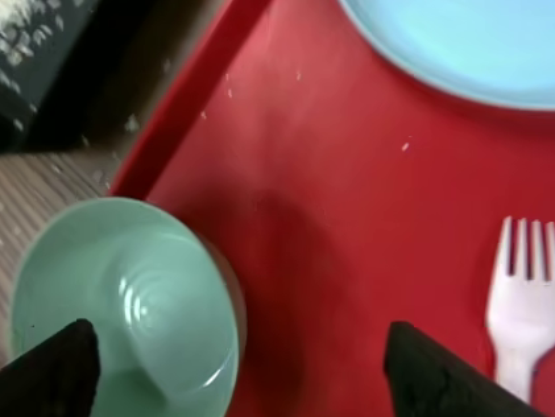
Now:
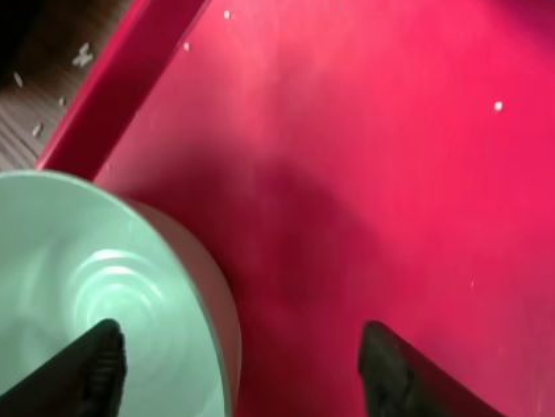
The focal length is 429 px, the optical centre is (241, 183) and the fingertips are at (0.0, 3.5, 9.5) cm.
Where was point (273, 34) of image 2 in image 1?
[261, 105]
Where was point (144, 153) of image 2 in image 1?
[175, 189]
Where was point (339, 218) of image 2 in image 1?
[310, 230]
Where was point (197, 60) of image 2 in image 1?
[211, 124]
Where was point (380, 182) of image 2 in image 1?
[335, 204]
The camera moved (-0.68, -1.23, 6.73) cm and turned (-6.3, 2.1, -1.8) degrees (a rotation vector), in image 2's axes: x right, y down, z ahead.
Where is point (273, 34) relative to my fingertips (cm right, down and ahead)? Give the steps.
In image 1: (261, 105)
Lens distortion: small
Corrected for the turn = (261, 105) rotated by (6.3, -2.1, 1.8) degrees = (249, 56)
Shift in x = 249 − 273 = -24 px
Pixels from centre = 249 − 241 = 8 px
Depth = (focal length × move right − pixels from centre × move ahead) ÷ shift = (429 × (-0.68) − 8 × 6.73) ÷ (-24) = (-291.72 − 53.84) ÷ (-24) = -345.56 ÷ (-24) = 14.4 cm
Right of the camera = (x − centre x) × depth ÷ focal length = (273 − 241) × 14.4 ÷ 429 = 1.1 cm
Down from the camera = (y − centre y) × depth ÷ focal length = (34 − 183) × 14.4 ÷ 429 = -5.0 cm
Offset = (right, down, depth) − fingertips = (1.1, -5.0, 14.4) − (0.0, 3.5, 9.5) = (1.1, -8.5, 4.9) cm
Would closing now pinch that exact spot? no
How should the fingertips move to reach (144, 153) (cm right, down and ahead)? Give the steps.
In image 1: (175, 189)
Lens distortion: small, but there's too little parallax to triangulate reliably
Depth by eye ≈ 15.9 cm
Right of the camera = (x − centre x) × depth ÷ focal length = (144 − 241) × 15.9 ÷ 429 = -3.6 cm
Down from the camera = (y − centre y) × depth ÷ focal length = (153 − 183) × 15.9 ÷ 429 = -1.1 cm
Offset = (right, down, depth) − fingertips = (-3.6, -1.1, 15.9) − (0.0, 3.5, 9.5) = (-3.6, -4.6, 6.4) cm
Would closing now pinch that exact spot? no
